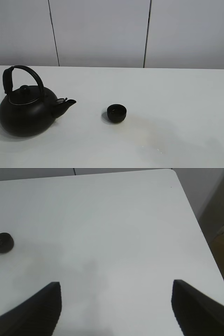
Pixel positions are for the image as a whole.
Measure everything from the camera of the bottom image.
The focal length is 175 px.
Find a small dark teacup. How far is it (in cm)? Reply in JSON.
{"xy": [5, 243], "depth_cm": 41.0}
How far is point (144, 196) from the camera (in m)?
0.555
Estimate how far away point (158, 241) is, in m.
0.443
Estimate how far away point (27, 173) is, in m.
0.656
